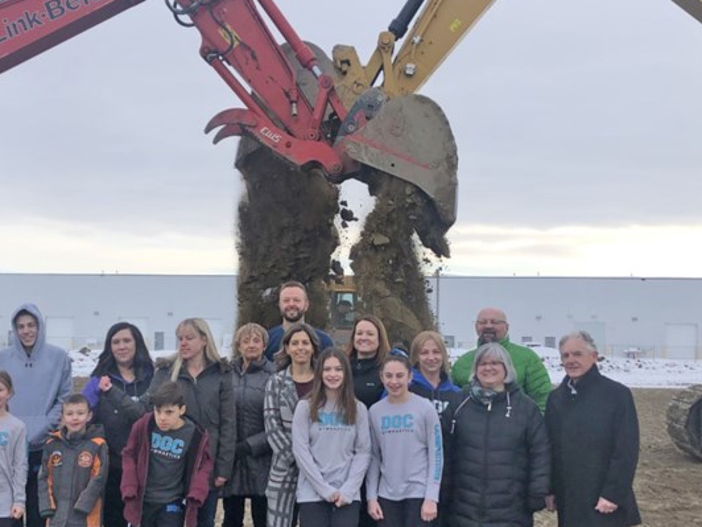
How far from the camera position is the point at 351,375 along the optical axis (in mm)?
5016

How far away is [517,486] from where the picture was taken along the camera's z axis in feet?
16.0

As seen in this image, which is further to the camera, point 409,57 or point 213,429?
point 409,57

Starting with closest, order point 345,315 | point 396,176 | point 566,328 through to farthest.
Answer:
1. point 396,176
2. point 345,315
3. point 566,328

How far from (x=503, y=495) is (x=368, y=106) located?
546 centimetres

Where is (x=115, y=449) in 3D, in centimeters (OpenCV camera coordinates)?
(-128, 101, 520)

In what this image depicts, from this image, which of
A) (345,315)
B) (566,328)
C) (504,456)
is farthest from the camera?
(566,328)

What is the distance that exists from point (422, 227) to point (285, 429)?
4871 mm

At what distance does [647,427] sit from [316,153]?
24.7 ft

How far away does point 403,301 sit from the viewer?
392 inches

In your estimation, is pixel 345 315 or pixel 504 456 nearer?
pixel 504 456

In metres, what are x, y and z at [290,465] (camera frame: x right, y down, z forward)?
(-0.32, 1.05, 5.06)

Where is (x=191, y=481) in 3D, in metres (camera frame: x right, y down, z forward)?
(-0.82, 1.12, 4.98)

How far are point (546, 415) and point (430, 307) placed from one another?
5.61 metres

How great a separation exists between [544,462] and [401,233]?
5.01 metres

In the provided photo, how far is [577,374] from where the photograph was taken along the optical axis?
5.04 m

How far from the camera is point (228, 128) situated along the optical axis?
32.8 feet

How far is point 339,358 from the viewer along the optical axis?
493 centimetres

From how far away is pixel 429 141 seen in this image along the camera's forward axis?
9.53 metres

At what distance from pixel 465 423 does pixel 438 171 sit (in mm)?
4862

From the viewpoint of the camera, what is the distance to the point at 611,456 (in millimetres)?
4897

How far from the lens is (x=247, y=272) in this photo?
456 inches

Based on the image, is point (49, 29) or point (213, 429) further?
point (49, 29)
